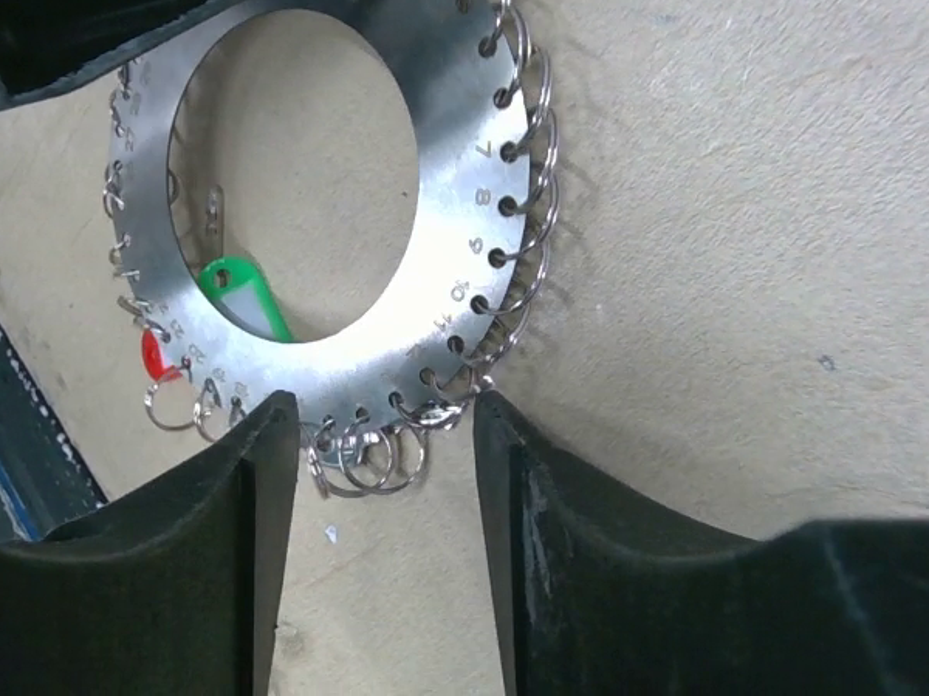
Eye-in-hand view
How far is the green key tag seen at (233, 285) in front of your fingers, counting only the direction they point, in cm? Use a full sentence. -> Along the tool axis, the green key tag seen at (233, 285) sits beyond the tool tip by 5.8 cm.
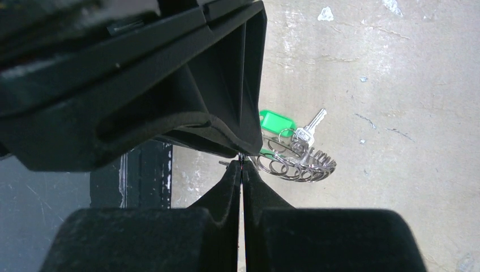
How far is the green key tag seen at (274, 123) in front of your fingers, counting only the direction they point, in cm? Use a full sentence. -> Along the tool axis, the green key tag seen at (274, 123) sits beyond the tool tip by 11.4 cm.
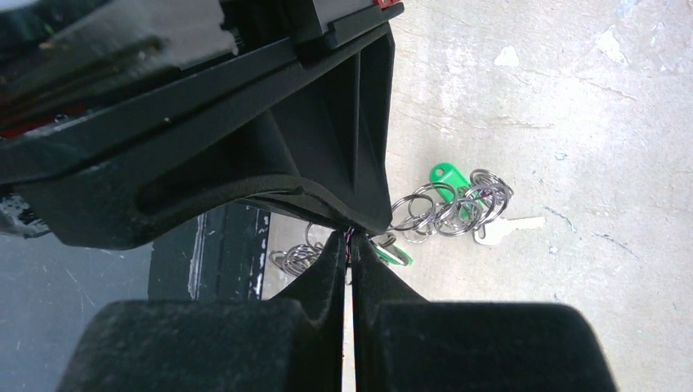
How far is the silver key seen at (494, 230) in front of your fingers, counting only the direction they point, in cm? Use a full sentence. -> Along the tool axis, the silver key seen at (494, 230) sits beyond the tool tip by 7.2 cm.
